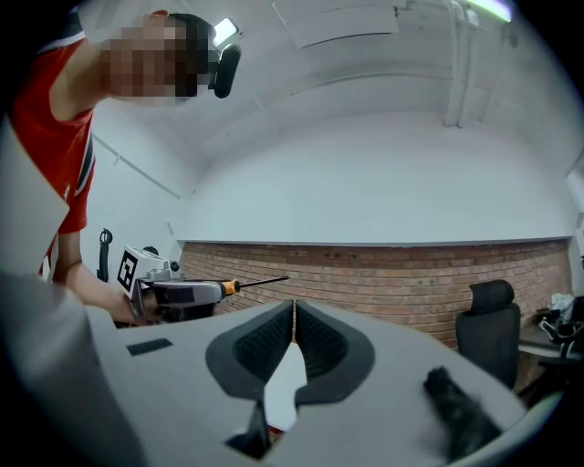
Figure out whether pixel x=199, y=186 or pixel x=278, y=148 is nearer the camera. pixel x=278, y=148
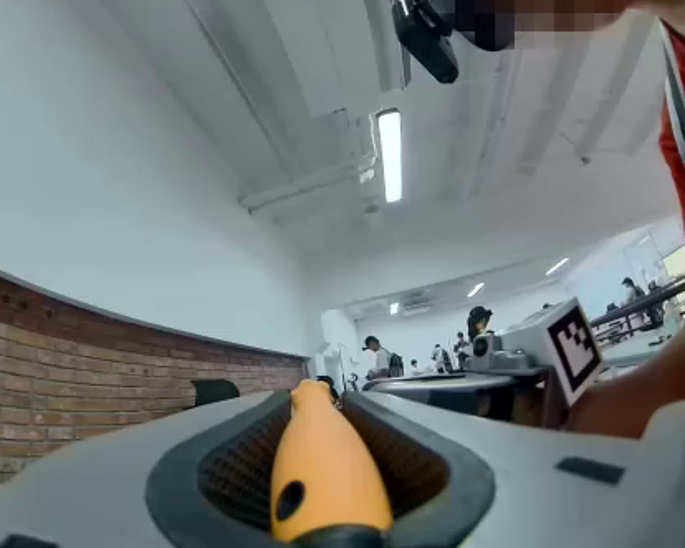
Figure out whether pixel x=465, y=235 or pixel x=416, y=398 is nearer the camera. pixel x=416, y=398
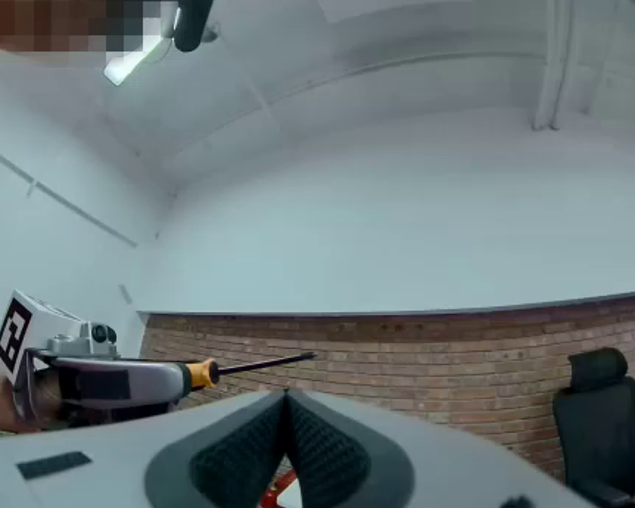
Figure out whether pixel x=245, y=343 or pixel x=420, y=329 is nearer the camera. pixel x=420, y=329
